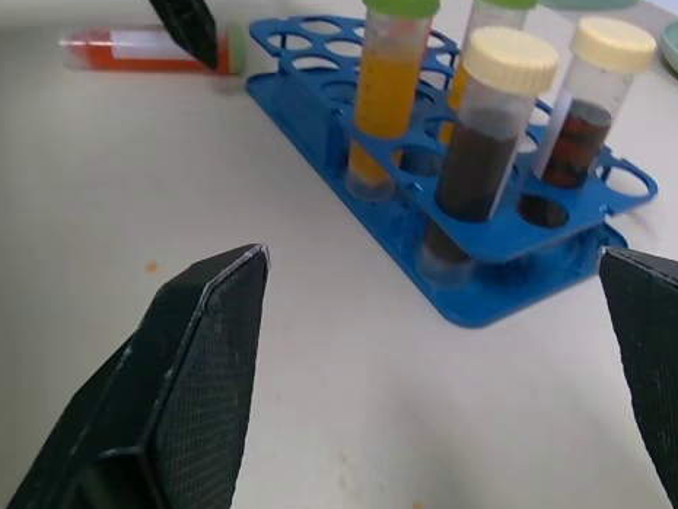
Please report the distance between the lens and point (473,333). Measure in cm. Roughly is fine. 26 centimeters.
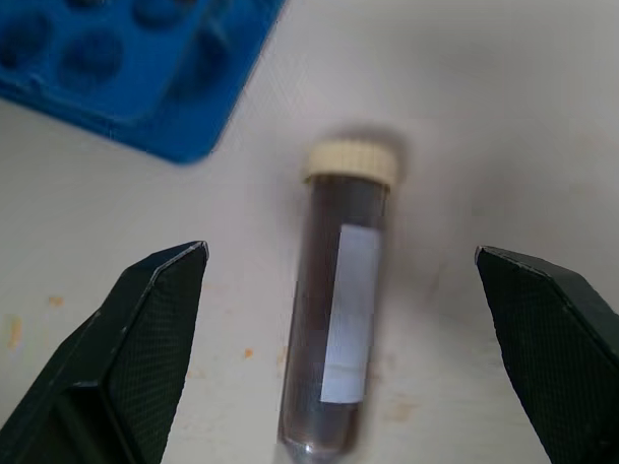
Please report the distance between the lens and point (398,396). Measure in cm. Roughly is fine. 15 centimeters.
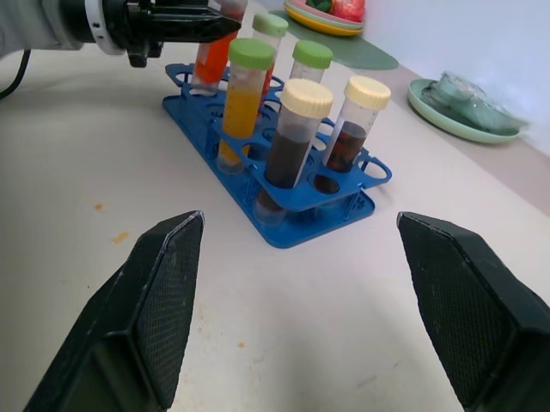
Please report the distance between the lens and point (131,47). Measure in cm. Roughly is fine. 29 centimeters.
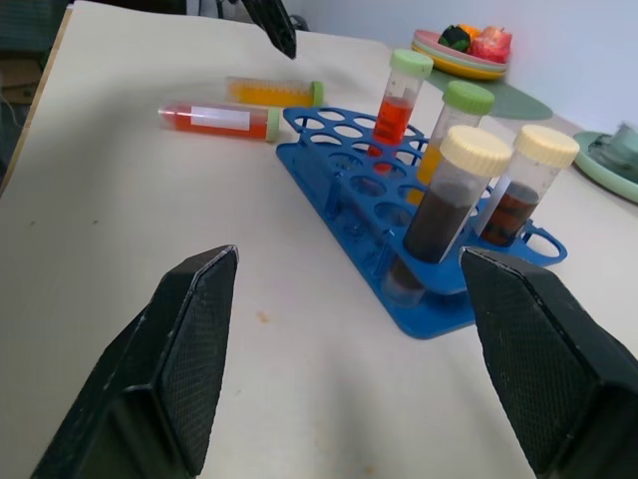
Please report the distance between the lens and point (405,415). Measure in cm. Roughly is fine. 20 centimeters.
